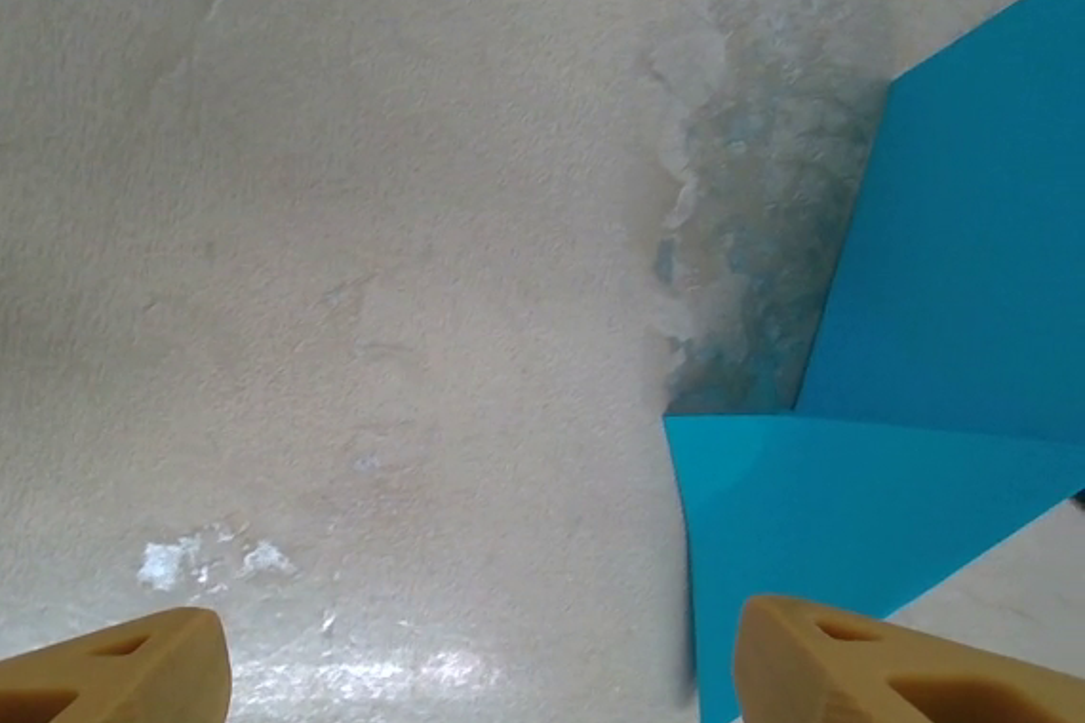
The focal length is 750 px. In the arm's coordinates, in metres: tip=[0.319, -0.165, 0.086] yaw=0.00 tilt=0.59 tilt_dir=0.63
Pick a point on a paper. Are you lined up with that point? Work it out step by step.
Paper: pixel (905, 484)
Going straight down, the gripper lands at: (315, 490)
Gap right in the picture ≈ 0.110 m
Gap up in the picture ≈ 0.001 m
Picture right, in the arm's axes = (cos(yaw), sin(yaw)) = (cos(0.00), sin(0.00)) = (1.000, 0.000)
Picture up, in the arm's axes = (-sin(yaw), cos(yaw)) = (0.000, 1.000)
Move = gap right × picture right + gap up × picture up = 0.110 × (1.000, 0.000) + 0.001 × (0.000, 1.000) = (0.110, 0.001) m
New position = tip + move = (0.319, -0.165) + (0.110, 0.001) = (0.429, -0.164) m
Distance to move = √(0.110² + 0.001²) = 0.110 m
Lined up (within 0.02 m)? 0.110 ≥ 0.02, so no
